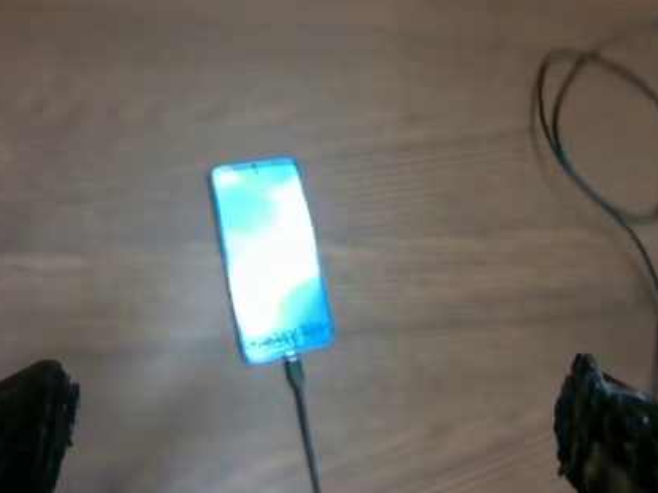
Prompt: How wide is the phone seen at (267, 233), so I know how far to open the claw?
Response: 7.4 cm

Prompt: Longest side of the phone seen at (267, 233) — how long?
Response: 15.7 cm

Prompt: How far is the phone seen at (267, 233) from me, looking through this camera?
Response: 41.9 cm

